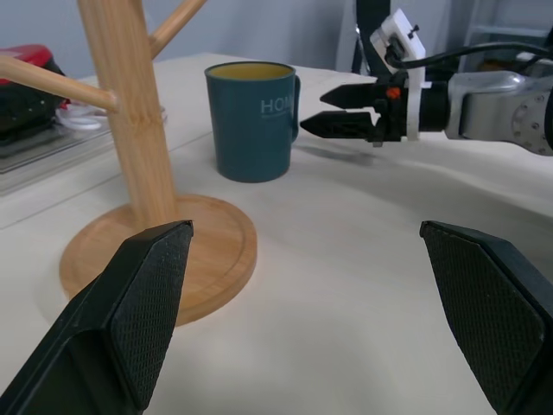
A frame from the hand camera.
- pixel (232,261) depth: 221 mm.
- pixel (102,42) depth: 157 mm.
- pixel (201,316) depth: 199 mm.
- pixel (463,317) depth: 80 mm.
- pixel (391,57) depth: 301 mm.
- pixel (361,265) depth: 235 mm.
